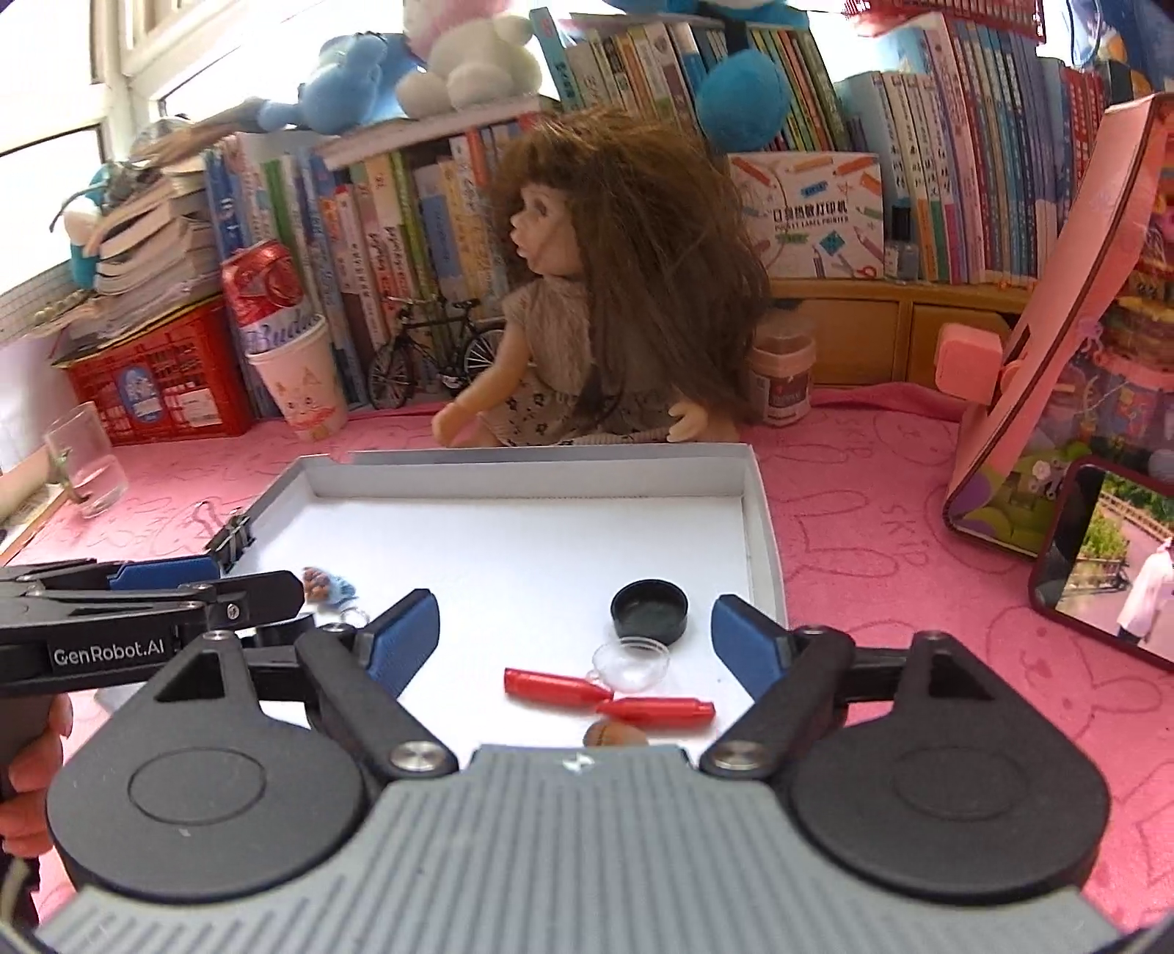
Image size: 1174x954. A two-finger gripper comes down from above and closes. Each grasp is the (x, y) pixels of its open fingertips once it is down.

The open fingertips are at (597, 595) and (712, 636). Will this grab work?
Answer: Yes

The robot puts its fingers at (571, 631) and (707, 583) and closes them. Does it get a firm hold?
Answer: Yes

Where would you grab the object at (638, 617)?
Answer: [[589, 624], [710, 615]]

